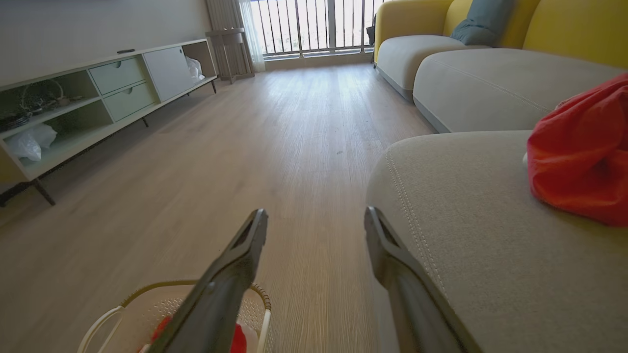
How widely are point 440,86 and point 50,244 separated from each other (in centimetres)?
165.6

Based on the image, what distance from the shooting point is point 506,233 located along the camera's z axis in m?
0.240

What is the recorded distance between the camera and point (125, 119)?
1.374 meters

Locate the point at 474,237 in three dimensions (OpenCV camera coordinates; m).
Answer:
(0.166, 0.063, 0.249)

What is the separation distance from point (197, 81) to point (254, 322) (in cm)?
216.5

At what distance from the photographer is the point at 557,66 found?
0.744 m

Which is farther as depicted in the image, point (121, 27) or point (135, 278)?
point (121, 27)

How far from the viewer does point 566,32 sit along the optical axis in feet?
3.270

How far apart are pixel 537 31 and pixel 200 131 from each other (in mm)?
1946

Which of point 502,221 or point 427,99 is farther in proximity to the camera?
point 427,99

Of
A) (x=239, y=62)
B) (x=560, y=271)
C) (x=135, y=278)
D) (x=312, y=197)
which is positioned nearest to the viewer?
(x=560, y=271)

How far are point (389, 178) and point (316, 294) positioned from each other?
0.357 meters

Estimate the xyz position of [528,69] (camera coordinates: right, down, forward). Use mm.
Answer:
(684, -339, 752)

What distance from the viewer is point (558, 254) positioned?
0.683 ft

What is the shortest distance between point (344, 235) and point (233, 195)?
0.475m

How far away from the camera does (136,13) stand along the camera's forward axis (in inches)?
72.79

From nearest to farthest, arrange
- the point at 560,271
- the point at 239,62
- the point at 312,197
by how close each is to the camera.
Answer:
the point at 560,271
the point at 312,197
the point at 239,62

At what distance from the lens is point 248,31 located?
115.88 inches

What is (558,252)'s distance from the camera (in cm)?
20.9

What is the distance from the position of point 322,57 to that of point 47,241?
10.243 feet

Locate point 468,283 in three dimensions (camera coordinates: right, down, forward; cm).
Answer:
(14.0, 9.7, 21.7)

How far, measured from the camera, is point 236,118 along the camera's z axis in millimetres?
1730

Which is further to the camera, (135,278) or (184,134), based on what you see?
(184,134)
